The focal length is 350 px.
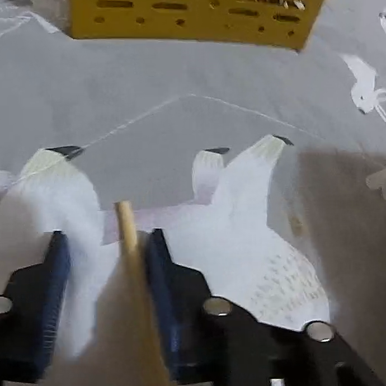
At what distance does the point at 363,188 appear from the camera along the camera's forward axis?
16.8cm

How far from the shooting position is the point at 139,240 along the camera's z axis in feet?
0.416

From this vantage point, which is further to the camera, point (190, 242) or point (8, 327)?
point (190, 242)

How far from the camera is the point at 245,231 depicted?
140mm

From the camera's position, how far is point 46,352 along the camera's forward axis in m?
0.068

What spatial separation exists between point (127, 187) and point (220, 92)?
0.074 m

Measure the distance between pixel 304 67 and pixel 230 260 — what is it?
137mm

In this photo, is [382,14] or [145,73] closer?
[145,73]

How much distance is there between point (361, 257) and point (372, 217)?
0.080ft

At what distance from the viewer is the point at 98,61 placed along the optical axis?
0.536 feet

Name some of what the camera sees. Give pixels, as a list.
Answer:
- wooden chopstick [151, 338]

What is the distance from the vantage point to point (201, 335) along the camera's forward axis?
0.081m

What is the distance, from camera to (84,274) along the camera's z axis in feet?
0.382

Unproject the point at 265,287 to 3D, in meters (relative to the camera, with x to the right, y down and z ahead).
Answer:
(0.030, 0.037, 0.131)

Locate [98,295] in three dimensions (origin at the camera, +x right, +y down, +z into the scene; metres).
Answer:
(-0.032, 0.037, 0.114)

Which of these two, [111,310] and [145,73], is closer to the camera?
[111,310]

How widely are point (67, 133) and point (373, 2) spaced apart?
0.341m

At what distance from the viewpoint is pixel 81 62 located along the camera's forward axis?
161 mm
